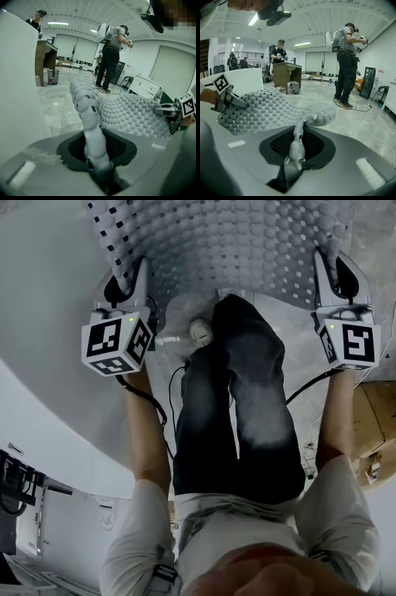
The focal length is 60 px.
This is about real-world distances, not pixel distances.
From the point at (x=48, y=118) to the point at (x=51, y=128) it is 0.3 ft.
The z-distance from the camera to the point at (x=139, y=69) is 7.3 ft.
From the lens, the point at (x=134, y=74) is about 7.9 ft away.
In this image, the depth of the point at (x=58, y=87) is roughly 2.6 ft.
Weighing the point at (x=51, y=128) against the point at (x=134, y=81) for camera distance, the nearer is the point at (x=51, y=128).
Relative to the camera, the point at (x=123, y=67) sits at a depth of 6.7 ft.
The point at (x=48, y=118) has a depth from the camera of 1.2 ft.
A string stretched from the point at (x=123, y=67) to the point at (x=139, y=69) would measure 3.0 ft.
